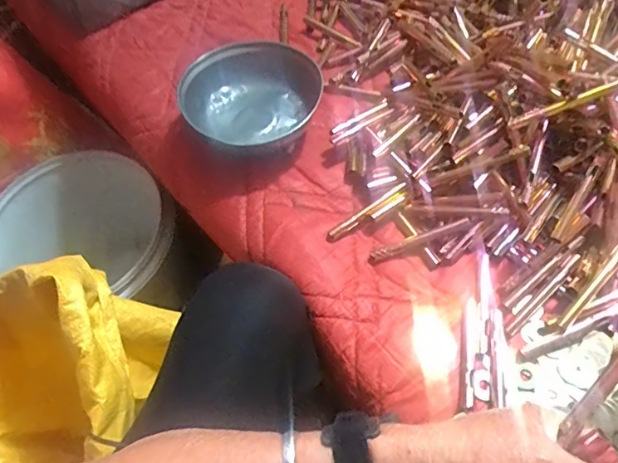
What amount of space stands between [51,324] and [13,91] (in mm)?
476

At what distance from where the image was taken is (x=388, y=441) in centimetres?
27.1

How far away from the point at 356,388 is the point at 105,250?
2.394ft

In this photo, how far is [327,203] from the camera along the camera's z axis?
45.9 centimetres

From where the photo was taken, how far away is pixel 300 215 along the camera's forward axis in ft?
1.464

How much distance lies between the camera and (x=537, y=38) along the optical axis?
0.471m

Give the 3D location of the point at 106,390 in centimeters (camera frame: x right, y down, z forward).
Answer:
(-17.3, 13.6, 40.4)

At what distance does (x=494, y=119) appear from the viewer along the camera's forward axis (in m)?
0.430

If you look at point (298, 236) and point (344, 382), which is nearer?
point (344, 382)

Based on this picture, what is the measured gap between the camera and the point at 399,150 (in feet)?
1.465

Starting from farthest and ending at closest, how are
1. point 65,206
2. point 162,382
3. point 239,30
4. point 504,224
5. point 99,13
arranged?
point 65,206
point 99,13
point 239,30
point 504,224
point 162,382

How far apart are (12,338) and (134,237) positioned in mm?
486

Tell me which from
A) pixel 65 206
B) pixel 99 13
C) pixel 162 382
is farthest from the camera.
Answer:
pixel 65 206

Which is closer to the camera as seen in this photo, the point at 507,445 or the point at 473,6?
the point at 507,445

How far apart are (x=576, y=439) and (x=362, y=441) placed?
0.392 ft

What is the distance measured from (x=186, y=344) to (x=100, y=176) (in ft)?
1.786

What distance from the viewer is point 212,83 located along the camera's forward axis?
0.504 meters

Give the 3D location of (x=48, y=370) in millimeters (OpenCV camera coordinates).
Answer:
(-307, 164, 557)

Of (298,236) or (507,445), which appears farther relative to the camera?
(298,236)

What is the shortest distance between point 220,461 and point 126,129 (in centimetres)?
40.8

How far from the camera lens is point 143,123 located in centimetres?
54.8

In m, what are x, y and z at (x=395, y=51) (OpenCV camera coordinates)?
(0.096, -0.199, 0.523)

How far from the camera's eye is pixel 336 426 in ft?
0.934
